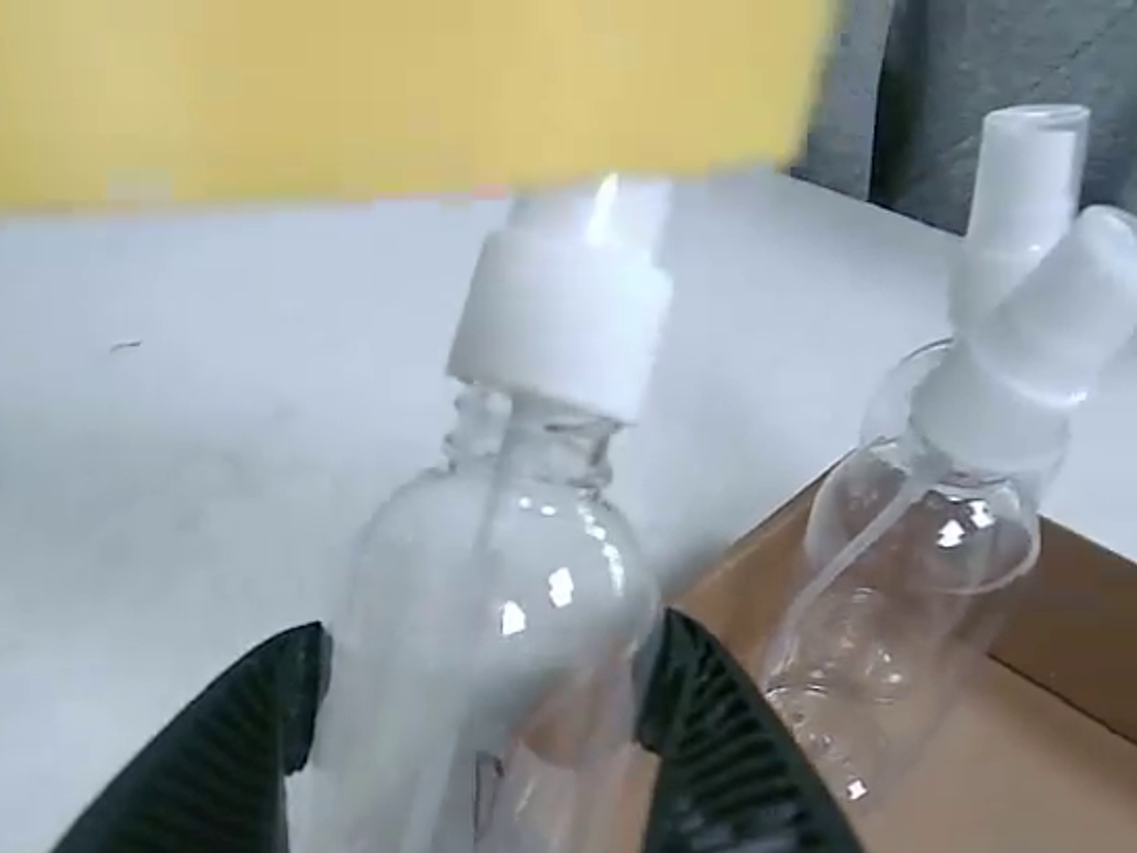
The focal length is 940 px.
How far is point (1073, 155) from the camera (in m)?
0.176
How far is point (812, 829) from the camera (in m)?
0.093
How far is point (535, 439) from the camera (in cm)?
11.2
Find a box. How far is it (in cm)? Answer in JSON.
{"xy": [1004, 849], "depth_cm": 23.4}
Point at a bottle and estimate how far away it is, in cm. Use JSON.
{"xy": [921, 541], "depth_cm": 19.2}
